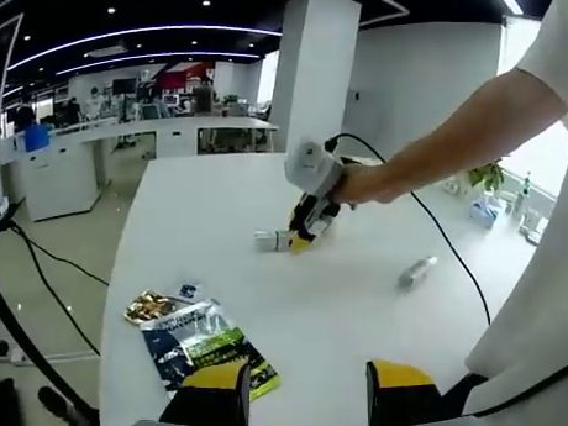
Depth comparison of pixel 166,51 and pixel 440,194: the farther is pixel 166,51.
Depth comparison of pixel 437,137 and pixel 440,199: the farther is pixel 440,199.
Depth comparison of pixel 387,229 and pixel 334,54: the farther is pixel 334,54.
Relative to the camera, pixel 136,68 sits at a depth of 505cm.
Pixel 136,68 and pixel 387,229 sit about 704cm from each other.
